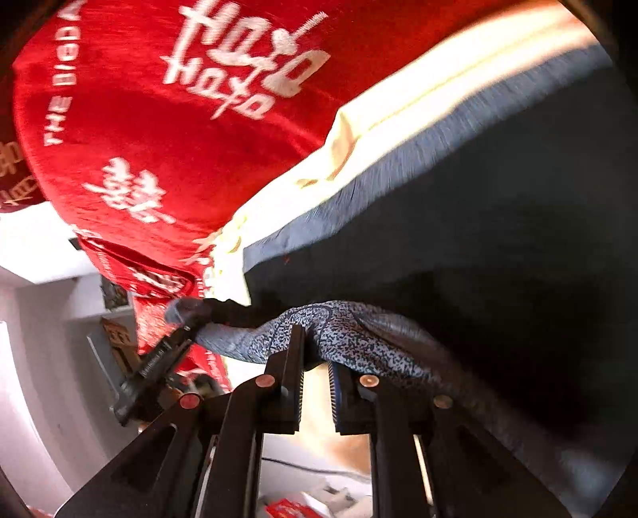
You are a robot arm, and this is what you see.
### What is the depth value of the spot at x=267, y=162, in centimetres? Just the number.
29.8

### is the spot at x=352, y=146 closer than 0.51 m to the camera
Yes.

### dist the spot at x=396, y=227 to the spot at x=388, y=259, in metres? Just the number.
0.028

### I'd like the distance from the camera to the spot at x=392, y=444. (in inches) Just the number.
1.9

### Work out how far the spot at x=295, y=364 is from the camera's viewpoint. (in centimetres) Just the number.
8.8

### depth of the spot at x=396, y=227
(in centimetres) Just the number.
19.6

